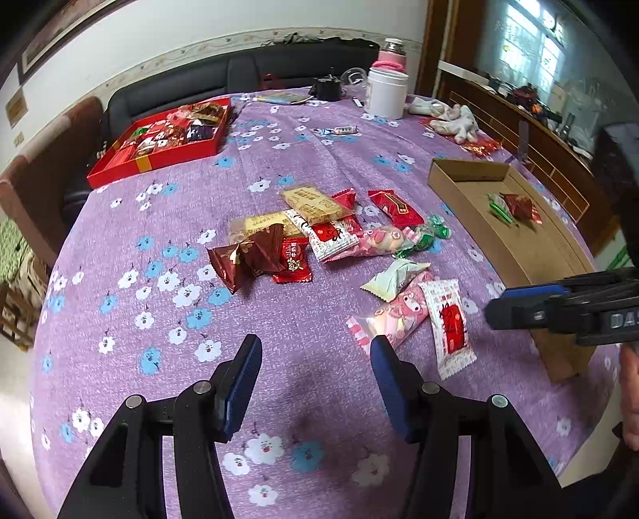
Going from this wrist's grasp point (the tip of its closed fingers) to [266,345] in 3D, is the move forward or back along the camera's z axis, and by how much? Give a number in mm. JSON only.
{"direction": "forward", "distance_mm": 44}

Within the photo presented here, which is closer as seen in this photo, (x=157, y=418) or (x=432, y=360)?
(x=157, y=418)

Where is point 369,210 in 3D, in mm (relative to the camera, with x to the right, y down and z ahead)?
(59, -71, 260)

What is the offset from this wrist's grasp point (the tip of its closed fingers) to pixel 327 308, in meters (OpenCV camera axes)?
(0.010, -0.008, 0.063)

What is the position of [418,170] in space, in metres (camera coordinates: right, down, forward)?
(0.149, -0.152, 0.313)

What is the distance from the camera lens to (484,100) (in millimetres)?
745

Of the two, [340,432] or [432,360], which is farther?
[432,360]

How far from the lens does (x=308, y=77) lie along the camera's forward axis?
1099 mm

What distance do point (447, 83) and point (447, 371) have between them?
1.62 meters

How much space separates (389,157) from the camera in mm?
323

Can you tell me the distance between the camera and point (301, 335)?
18.0cm

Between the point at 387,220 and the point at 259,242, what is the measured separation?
141 millimetres

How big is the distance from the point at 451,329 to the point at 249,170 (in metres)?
0.30

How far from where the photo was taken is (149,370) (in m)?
0.15

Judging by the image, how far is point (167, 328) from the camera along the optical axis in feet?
0.58

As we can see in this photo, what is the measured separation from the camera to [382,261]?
0.723ft

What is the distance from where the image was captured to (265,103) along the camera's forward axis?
0.46 m

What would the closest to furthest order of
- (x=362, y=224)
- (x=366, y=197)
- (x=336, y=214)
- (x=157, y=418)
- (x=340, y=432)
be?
(x=157, y=418) < (x=340, y=432) < (x=336, y=214) < (x=362, y=224) < (x=366, y=197)

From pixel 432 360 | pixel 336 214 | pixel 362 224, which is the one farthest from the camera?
pixel 362 224

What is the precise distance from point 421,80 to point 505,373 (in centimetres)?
184.6

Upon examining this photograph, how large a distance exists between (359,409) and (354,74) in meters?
0.68

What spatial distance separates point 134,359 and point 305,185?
0.26m

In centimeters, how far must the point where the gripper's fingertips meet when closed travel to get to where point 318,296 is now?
7.1

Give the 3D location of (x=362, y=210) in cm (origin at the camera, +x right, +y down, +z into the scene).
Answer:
(5.1, -7.0, 25.8)

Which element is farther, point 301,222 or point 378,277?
point 301,222

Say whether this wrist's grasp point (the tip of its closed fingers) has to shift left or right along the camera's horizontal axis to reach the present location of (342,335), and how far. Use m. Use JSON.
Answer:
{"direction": "right", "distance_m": 0.020}

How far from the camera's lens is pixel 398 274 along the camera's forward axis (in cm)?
18.6
